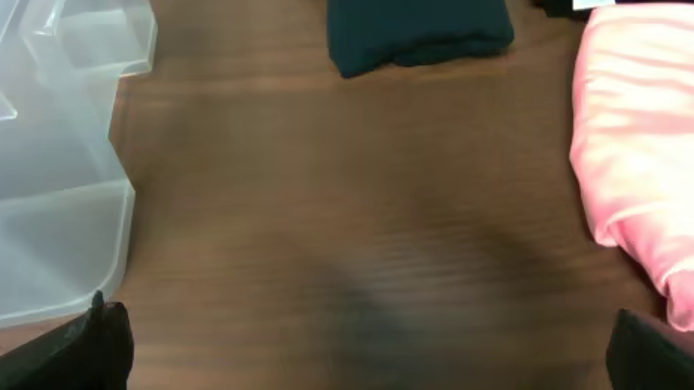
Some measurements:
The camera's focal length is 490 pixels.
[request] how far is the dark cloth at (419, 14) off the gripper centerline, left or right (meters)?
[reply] Maybe 0.029 m right.
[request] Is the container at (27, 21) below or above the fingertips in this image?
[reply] In the image, the container at (27, 21) is above the fingertips.
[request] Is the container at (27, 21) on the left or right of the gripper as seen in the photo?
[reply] I'm going with left.
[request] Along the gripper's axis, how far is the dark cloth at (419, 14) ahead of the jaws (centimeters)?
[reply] It's 24.5 cm.
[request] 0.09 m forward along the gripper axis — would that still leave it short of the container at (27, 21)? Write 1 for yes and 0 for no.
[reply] 1
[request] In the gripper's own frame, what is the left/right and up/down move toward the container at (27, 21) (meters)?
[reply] Go 0.137 m left and 0.046 m up.
